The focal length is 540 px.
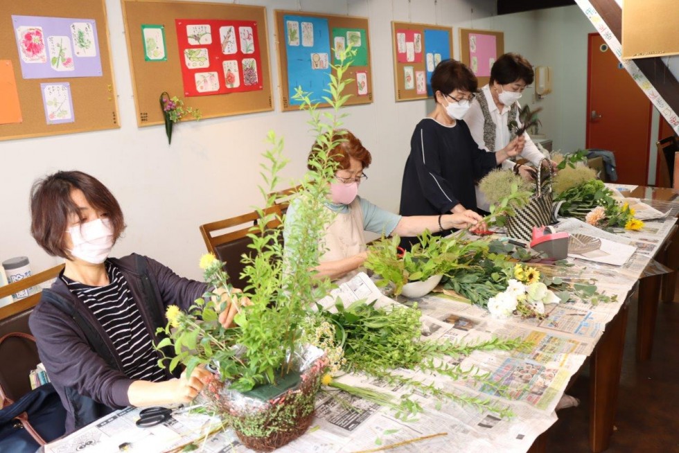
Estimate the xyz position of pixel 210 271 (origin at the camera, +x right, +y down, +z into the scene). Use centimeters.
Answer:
(-26, 9, 109)

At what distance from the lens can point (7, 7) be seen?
266 cm

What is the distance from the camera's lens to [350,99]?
477 cm

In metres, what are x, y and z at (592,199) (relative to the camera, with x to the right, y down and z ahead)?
(1.34, -0.15, 2.85)

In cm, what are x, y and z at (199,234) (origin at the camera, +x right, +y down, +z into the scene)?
(-95, 5, 365)

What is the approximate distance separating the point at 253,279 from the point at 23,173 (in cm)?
229

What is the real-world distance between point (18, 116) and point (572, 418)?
3083 mm

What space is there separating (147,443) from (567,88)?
8.56 m

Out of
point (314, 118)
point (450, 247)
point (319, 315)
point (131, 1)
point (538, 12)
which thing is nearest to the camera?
point (314, 118)

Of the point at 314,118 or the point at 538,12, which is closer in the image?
the point at 314,118

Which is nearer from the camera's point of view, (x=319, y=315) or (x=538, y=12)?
(x=319, y=315)

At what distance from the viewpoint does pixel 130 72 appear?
3.20 meters

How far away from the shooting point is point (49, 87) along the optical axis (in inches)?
113

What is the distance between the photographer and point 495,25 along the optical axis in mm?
6855

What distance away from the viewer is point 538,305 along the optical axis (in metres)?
1.71

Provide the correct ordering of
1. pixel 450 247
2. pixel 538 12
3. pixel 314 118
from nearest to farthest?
pixel 314 118, pixel 450 247, pixel 538 12

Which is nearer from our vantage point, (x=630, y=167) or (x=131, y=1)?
(x=131, y=1)

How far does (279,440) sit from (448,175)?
2.11 m

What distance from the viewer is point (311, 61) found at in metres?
4.38

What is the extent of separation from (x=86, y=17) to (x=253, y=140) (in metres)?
1.38

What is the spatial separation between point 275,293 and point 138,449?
463 mm

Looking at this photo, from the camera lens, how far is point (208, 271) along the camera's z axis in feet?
3.59

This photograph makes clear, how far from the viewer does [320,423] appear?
1.21 metres
